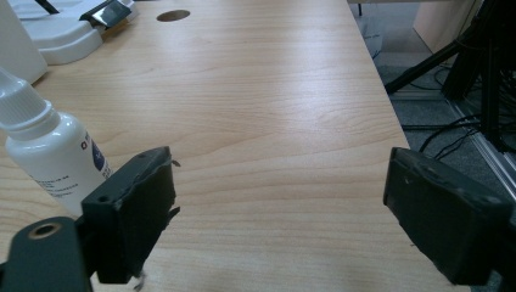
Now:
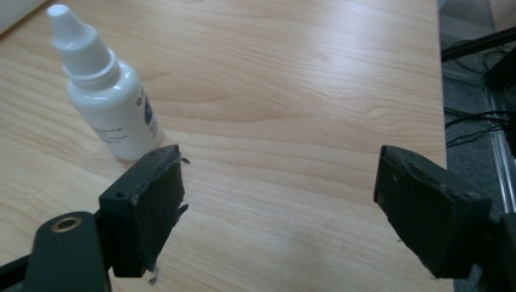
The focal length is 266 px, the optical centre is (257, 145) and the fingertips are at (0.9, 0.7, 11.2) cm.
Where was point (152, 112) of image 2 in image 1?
[104, 159]
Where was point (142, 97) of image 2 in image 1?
[88, 142]
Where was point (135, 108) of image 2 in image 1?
[80, 152]
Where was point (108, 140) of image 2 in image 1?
[58, 193]
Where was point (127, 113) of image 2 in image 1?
[71, 158]
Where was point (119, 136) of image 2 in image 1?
[69, 186]
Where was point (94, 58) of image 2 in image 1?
[26, 105]
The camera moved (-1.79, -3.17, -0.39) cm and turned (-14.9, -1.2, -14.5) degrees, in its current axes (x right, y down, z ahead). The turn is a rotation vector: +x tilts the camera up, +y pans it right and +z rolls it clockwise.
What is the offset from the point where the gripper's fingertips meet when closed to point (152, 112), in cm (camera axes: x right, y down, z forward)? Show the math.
Match in image 1: (104, 159)
Lens distortion: small
With the camera's turn undone = (104, 159) rotated by (14.9, 1.2, 14.5) degrees = (116, 50)
Parallax in y = 50 - 112 = -62 px
Pixels from centre = 50 - 145 = -95 px
Depth = (focal length * move down - pixels from centre * move ahead) / parallax = (266 * (-3.17) - (-95) * (-0.39)) / (-62) = (-843.22 - 37.05) / (-62) = -880.27 / (-62) = 14.2 cm
Right of the camera = (x - centre x) * depth / focal length = (152 - 257) * 14.2 / 266 = -5.6 cm
Down from the camera = (y - centre y) * depth / focal length = (112 - 145) * 14.2 / 266 = -1.8 cm
Offset = (right, down, depth) - fingertips = (-5.6, -1.8, 14.2) - (0.9, 0.7, 11.2) = (-6.5, -2.5, 3.0) cm
Between the fingers? no
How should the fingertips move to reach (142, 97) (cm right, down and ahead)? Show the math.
Match in image 1: (88, 142)
Lens distortion: small
With the camera's turn undone = (88, 142) rotated by (14.9, 1.2, 14.5) degrees = (101, 28)
Parallax in y = 28 - 97 = -69 px
Pixels from centre = 28 - 145 = -117 px
Depth = (focal length * move down - pixels from centre * move ahead) / parallax = (266 * (-3.17) - (-117) * (-0.39)) / (-69) = (-843.22 - 45.63) / (-69) = -888.85 / (-69) = 12.9 cm
Right of the camera = (x - centre x) * depth / focal length = (142 - 257) * 12.9 / 266 = -5.6 cm
Down from the camera = (y - centre y) * depth / focal length = (97 - 145) * 12.9 / 266 = -2.3 cm
Offset = (right, down, depth) - fingertips = (-5.6, -2.3, 12.9) - (0.9, 0.7, 11.2) = (-6.5, -3.0, 1.7) cm
Between the fingers? no
